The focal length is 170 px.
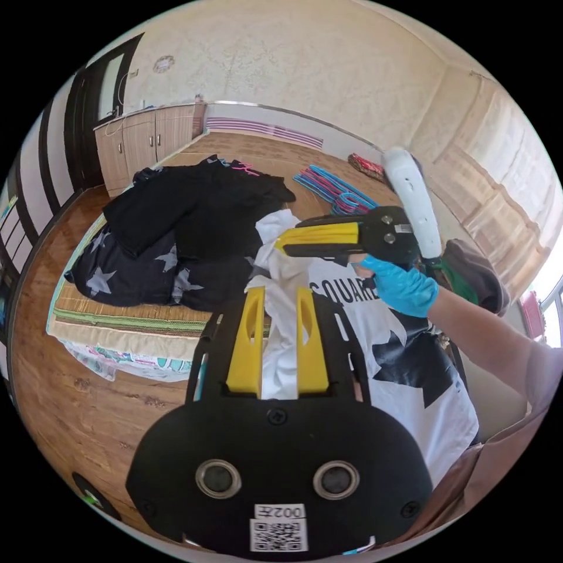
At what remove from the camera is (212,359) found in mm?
68

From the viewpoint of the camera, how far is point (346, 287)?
13.10 inches

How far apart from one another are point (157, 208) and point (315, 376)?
1.571 ft

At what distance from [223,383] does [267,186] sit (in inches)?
19.07

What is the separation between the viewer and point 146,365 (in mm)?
184

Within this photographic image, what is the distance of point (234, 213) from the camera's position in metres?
0.371

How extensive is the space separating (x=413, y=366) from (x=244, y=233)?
0.473 meters

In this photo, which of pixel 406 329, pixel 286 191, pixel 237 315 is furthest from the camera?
pixel 286 191

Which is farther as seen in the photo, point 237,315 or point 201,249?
point 201,249

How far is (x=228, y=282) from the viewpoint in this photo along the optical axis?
27.3cm

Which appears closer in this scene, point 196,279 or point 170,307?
point 170,307

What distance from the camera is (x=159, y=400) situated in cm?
47.6

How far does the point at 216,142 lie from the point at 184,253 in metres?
1.200

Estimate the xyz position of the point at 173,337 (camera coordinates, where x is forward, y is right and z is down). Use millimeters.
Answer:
(202, -161, 75)

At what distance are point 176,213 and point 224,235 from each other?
141mm

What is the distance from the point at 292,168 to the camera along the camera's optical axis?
0.775 metres

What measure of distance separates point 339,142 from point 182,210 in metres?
1.999

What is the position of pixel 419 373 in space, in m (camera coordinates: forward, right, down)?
(0.254, 0.289, 0.188)

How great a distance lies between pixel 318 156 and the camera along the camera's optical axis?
1.234 metres

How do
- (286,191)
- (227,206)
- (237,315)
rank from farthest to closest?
(286,191) > (227,206) > (237,315)

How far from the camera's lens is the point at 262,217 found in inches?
15.32

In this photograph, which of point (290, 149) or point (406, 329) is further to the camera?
point (290, 149)

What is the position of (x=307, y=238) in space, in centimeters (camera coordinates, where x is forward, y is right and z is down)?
(14.4, 2.1, -4.2)
